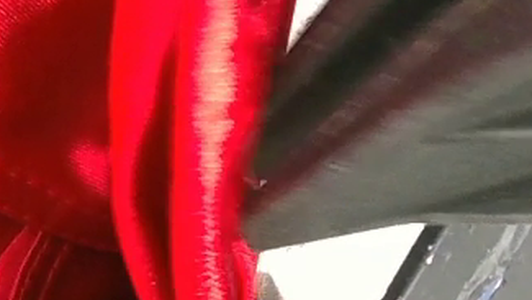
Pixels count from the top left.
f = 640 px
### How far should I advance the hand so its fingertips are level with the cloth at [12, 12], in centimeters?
0.9

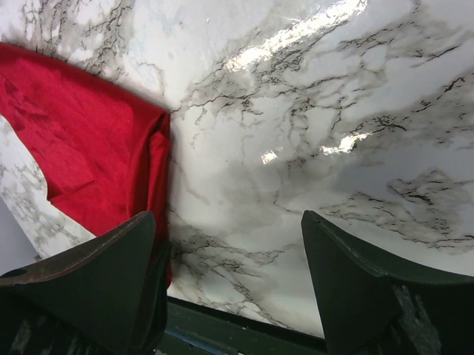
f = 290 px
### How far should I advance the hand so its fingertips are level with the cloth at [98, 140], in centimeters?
12.7

